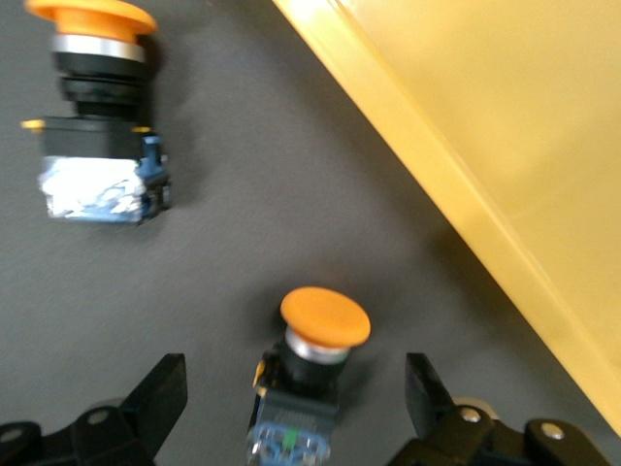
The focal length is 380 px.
how far the surface at (x=505, y=391) from the surface at (x=225, y=256)
Give it in mm. Format: JSON
Answer:
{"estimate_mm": 156}
Distance of the surface at (x=420, y=437) relative to the surface at (x=571, y=174) in mm? Format: JSON
Answer:
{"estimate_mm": 131}
i need the depth for the surface at (x=601, y=259)
Give it in mm. Format: JSON
Answer:
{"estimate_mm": 176}
Guess how far the surface at (x=225, y=256) is from the lens. Give it in mm. Format: JSON
Answer:
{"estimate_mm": 172}
Looking at this photo, would you say the surface at (x=571, y=174) is nearer to the camera than the surface at (x=420, y=437)? Format: JSON
Answer:
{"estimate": false}
distance camera the surface at (x=353, y=146)
Give it in mm. Format: JSON
Answer:
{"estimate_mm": 163}
Tell me the distance between the camera and the surface at (x=147, y=216). Give it in mm. Format: JSON
Answer:
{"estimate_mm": 149}
